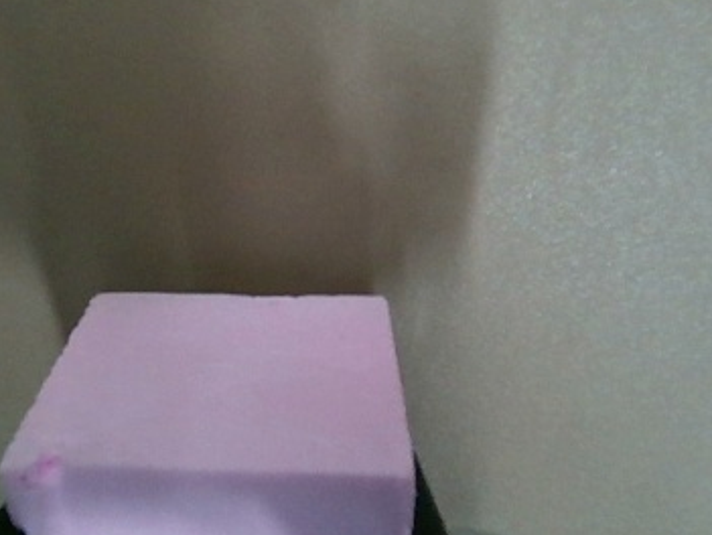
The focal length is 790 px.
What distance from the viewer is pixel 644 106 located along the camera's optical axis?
0.157 meters

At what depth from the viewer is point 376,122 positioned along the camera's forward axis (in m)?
0.160

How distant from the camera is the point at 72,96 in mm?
159

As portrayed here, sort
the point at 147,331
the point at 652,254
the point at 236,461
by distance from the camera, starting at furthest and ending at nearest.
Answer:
the point at 652,254
the point at 147,331
the point at 236,461

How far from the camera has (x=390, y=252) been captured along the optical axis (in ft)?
0.570

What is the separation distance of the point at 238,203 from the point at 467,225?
49 millimetres

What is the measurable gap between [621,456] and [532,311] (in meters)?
0.046

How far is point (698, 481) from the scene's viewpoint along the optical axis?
0.650 ft

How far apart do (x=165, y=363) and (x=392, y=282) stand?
5.8 centimetres

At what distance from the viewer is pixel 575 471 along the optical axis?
0.199m

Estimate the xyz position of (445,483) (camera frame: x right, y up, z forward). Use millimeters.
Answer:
(22, -53, 202)

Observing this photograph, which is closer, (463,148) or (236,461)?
(236,461)

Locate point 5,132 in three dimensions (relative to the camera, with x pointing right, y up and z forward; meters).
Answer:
(-0.077, 0.029, 0.163)

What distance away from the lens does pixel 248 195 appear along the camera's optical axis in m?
0.169

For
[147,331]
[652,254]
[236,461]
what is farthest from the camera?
[652,254]

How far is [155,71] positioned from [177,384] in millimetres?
65

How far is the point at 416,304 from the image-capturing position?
0.179m

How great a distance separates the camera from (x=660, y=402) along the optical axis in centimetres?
18.9

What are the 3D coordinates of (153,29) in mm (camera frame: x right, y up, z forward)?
(-41, 48, 152)

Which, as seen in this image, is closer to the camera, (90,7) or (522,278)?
(90,7)

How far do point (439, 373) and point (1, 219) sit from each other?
0.107 metres

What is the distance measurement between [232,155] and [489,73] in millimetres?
55
